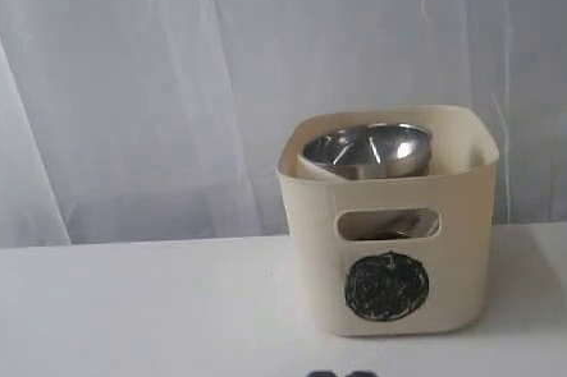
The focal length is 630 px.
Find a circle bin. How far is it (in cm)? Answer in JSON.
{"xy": [399, 286], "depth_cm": 49.4}
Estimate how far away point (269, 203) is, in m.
0.814
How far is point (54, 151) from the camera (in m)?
0.811
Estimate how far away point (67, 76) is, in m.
0.766
